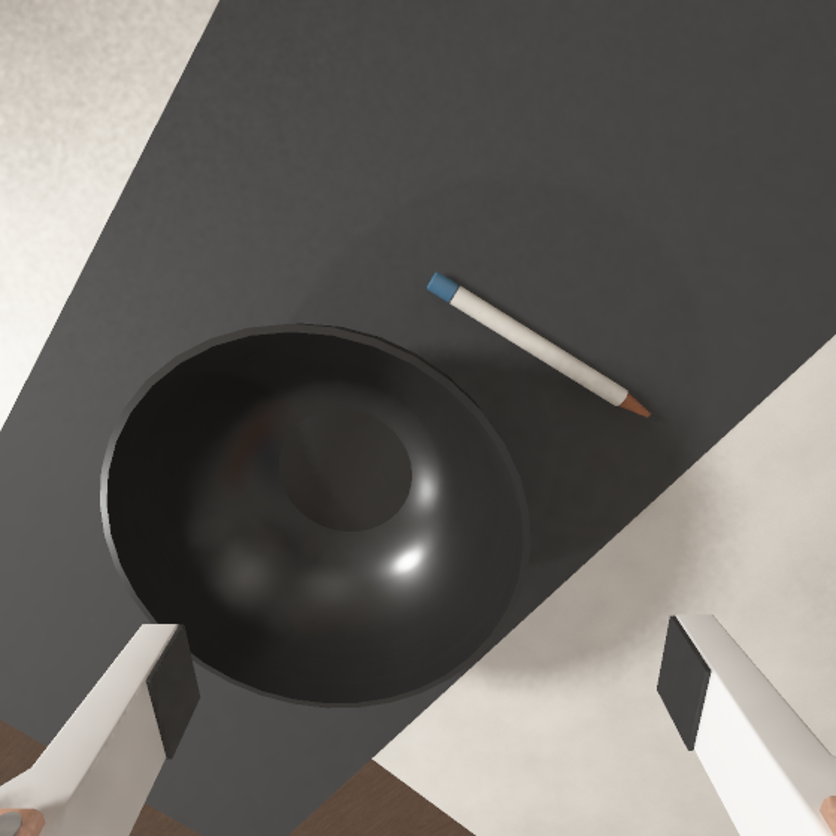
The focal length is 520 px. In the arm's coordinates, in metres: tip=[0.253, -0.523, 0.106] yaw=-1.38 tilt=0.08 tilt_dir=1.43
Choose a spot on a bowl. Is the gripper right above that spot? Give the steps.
Bowl: at (315, 514)
Going straight down, the gripper lands at: (445, 421)
Gap right in the image ~ -0.076 m
Gap up in the image ~ -0.063 m
Image right, in the arm's axes = (cos(yaw), sin(yaw)) = (cos(-1.38), sin(-1.38)) = (0.190, -0.982)
Image up, in the arm's axes = (-sin(yaw), cos(yaw)) = (0.982, 0.190)
Move = gap right * image right + gap up * image up = -0.076 * (0.190, -0.982) + (-0.063) * (0.982, 0.190) = (-0.076, 0.063) m
Target = tip + move = (0.253, -0.523) + (-0.076, 0.063) = (0.177, -0.460) m
Distance to move = sqrt((-0.076)**2 + 0.063**2) = 0.099 m
Lined up (within 0.02 m)? 0.099 >= 0.02, so no
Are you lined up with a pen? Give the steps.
Pen: at (535, 344)
Going straight down, the gripper lands at: (445, 421)
Gap right in the image ~ 0.044 m
Gap up in the image ~ 0.035 m
Image right, in the arm's axes = (cos(yaw), sin(yaw)) = (cos(-1.38), sin(-1.38)) = (0.190, -0.982)
Image up, in the arm's axes = (-sin(yaw), cos(yaw)) = (0.982, 0.190)
Move = gap right * image right + gap up * image up = 0.044 * (0.190, -0.982) + 0.035 * (0.982, 0.190) = (0.043, -0.037) m
Target = tip + move = (0.253, -0.523) + (0.043, -0.037) = (0.296, -0.560) m
Distance to move = sqrt(0.043**2 + (-0.037)**2) = 0.057 m
Lined up (within 0.02 m)? 0.057 >= 0.02, so no
